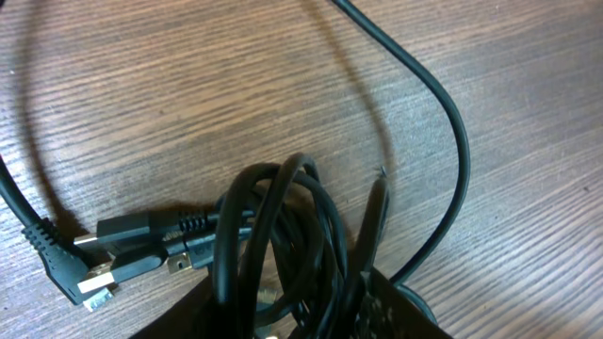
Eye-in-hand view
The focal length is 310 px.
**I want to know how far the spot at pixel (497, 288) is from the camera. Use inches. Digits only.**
8.3

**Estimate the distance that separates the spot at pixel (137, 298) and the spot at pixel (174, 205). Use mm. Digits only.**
47

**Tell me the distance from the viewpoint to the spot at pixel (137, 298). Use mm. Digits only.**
143

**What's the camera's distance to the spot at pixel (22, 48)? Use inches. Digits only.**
5.0

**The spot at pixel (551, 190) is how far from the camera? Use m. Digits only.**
0.225

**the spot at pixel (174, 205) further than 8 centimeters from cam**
Yep.

